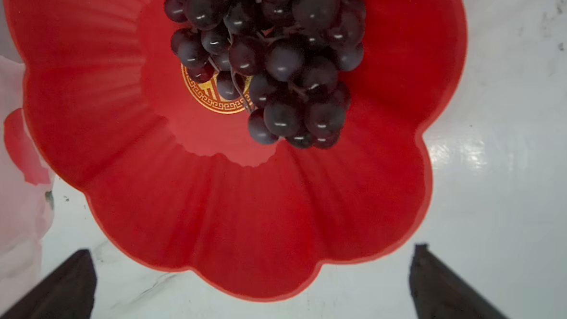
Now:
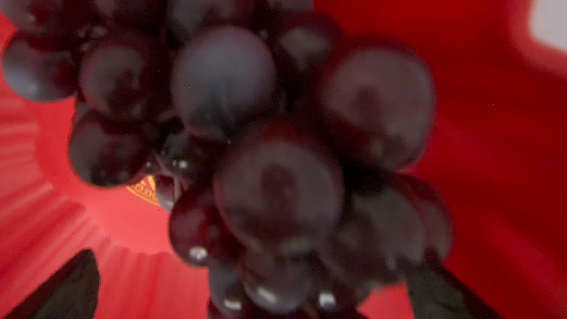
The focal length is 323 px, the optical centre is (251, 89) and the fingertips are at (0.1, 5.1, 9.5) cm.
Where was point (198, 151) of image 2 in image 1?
[246, 16]
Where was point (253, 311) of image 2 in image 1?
[269, 89]
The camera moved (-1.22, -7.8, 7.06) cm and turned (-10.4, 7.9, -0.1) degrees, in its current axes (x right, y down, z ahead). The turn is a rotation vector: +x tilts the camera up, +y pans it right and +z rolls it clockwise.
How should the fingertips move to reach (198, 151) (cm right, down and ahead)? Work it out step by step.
In image 1: (246, 16)
Lens distortion: small, but non-square pixels can throw off triangulation
Estimated depth ≈ 7.5 cm
Right of the camera = (x - centre x) · depth / focal length = (198 - 251) · 7.5 / 323 = -1.2 cm
Down from the camera = (y - centre y) · depth / focal length = (151 - 89) · 7.5 / 323 = 1.4 cm
Offset = (right, down, depth) - fingertips = (-1.2, 1.4, 7.5) - (0.1, 5.1, 9.5) = (-1.3, -3.7, -2.0) cm
If I closed now, would that point be between the fingertips? no
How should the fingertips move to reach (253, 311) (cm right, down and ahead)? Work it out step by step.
In image 1: (269, 89)
Lens distortion: small
Without the rotation = (269, 89) rotated by (10.4, -7.9, 0.1) degrees = (224, 30)
Disparity in y = 30 - 311 = -281 px
Pixels from centre = 30 - 89 = -59 px
Depth = (focal length · move down - pixels from centre · move ahead) / disparity = (323 · (-7.8) - (-59) · 7.06) / (-281) = (-2519.4 - (-416.54)) / (-281) = -2102.86 / (-281) = 7.5 cm
Right of the camera ≈ 0.1 cm
Down from the camera ≈ 4.8 cm
Offset = (right, down, depth) - fingertips = (0.1, 4.8, 7.5) - (0.1, 5.1, 9.5) = (0.0, -0.3, -2.0) cm
If I closed now, would that point be between the fingertips? maybe
